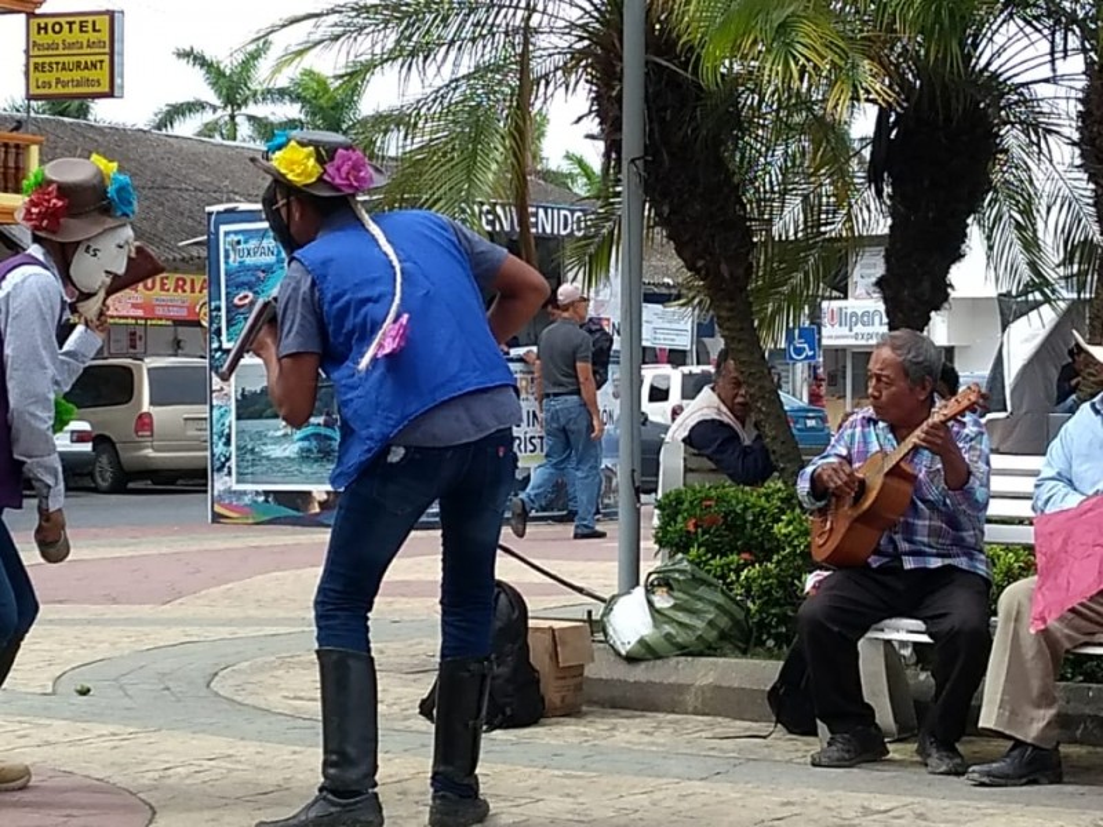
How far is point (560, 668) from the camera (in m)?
7.371
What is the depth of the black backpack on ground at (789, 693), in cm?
689.5
